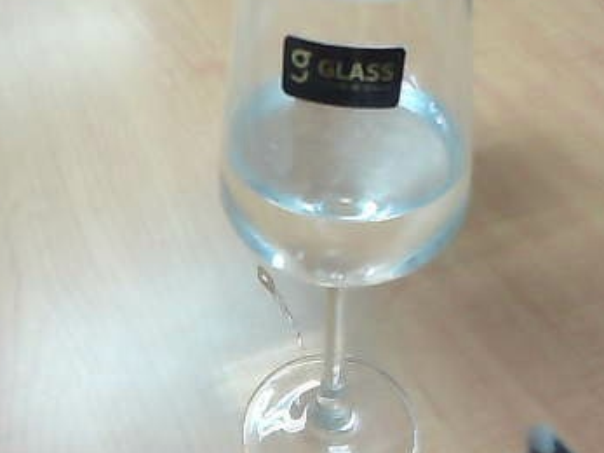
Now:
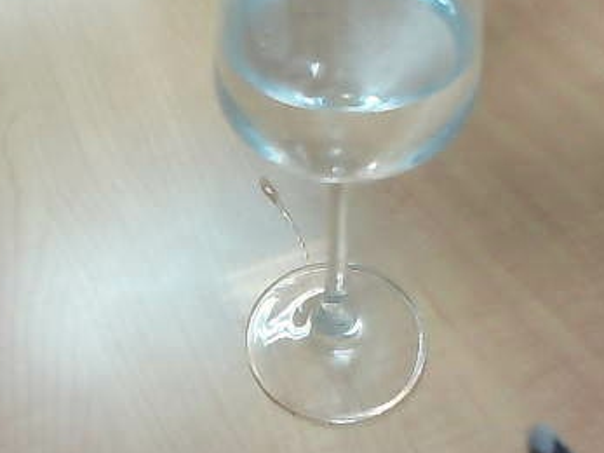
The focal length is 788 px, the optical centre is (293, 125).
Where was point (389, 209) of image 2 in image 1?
[383, 300]
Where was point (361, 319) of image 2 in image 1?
[356, 414]
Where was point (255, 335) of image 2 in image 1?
[250, 428]
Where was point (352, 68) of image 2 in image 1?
[351, 180]
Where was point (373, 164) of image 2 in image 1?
[370, 270]
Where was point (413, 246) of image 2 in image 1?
[407, 338]
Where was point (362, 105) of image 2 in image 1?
[360, 214]
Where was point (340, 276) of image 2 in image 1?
[336, 369]
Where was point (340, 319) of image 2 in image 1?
[335, 414]
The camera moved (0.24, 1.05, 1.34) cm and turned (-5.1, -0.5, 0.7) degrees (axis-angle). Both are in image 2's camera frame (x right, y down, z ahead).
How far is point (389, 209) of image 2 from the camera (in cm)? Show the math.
Same point in image 1: (383, 300)
Lens distortion: small
With the camera's turn undone = (383, 300) rotated by (5.1, 0.5, -0.7) degrees = (390, 227)
Shift in y = 227 - 209 = 18 px
Pixels from centre = 227 - 125 = 102 px
Depth = (focal length · move down - pixels from centre · move ahead) / shift = (788 · 1.05 - 102 · 1.34) / 18 = (827.4 - 136.68) / 18 = 690.72 / 18 = 38.4 cm
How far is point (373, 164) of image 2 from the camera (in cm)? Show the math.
Same point in image 1: (370, 270)
Lens distortion: small
With the camera's turn undone = (370, 270) rotated by (5.1, 0.5, -0.7) degrees = (377, 198)
Shift in y = 198 - 164 = 34 px
Pixels from centre = 198 - 125 = 73 px
Depth = (focal length · move down - pixels from centre · move ahead) / shift = (788 · 1.05 - 73 · 1.34) / 34 = (827.4 - 97.82) / 34 = 729.58 / 34 = 21.5 cm
